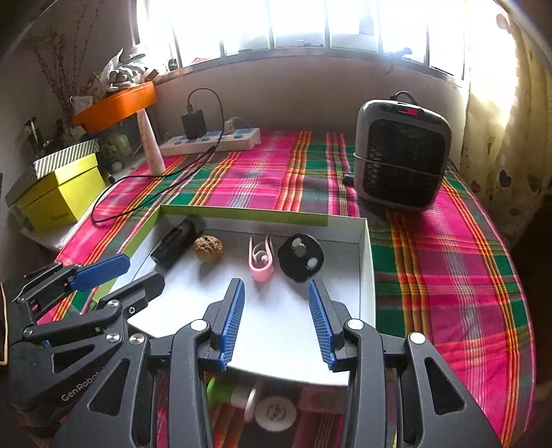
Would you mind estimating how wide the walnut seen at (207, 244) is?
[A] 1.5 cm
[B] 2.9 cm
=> [B] 2.9 cm
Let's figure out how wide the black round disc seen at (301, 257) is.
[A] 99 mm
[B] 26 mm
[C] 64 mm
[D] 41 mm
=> [D] 41 mm
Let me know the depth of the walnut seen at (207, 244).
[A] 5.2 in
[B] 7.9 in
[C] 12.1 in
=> [B] 7.9 in
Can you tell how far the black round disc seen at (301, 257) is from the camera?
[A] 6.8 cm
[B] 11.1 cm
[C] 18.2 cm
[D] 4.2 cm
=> [C] 18.2 cm
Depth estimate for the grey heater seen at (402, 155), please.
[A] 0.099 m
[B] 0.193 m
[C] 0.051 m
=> [B] 0.193 m
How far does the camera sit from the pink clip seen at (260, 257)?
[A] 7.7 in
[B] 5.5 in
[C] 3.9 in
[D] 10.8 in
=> [A] 7.7 in
